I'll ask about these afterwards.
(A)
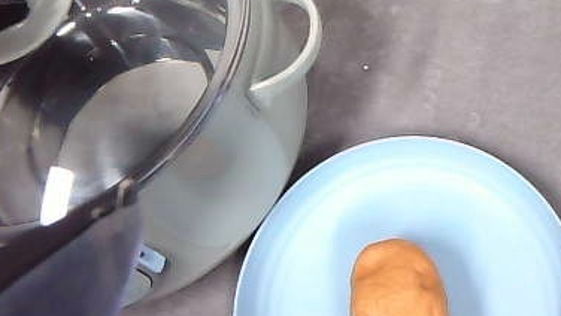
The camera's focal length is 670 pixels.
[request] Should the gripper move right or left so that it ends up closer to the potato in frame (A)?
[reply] right
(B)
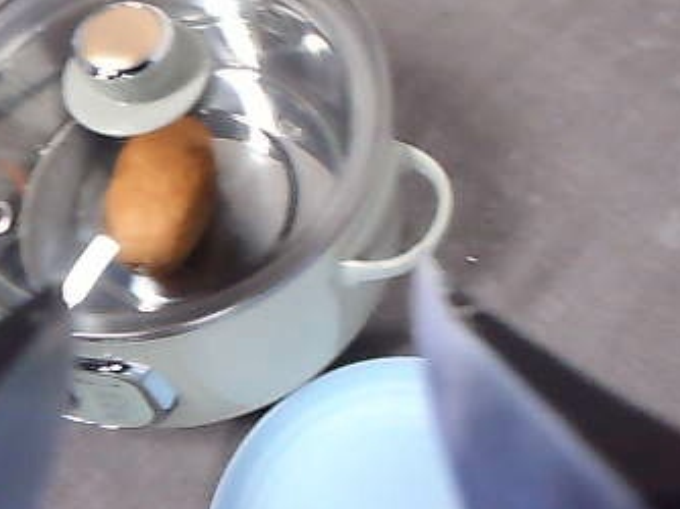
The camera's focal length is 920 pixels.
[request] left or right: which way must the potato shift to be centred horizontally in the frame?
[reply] right
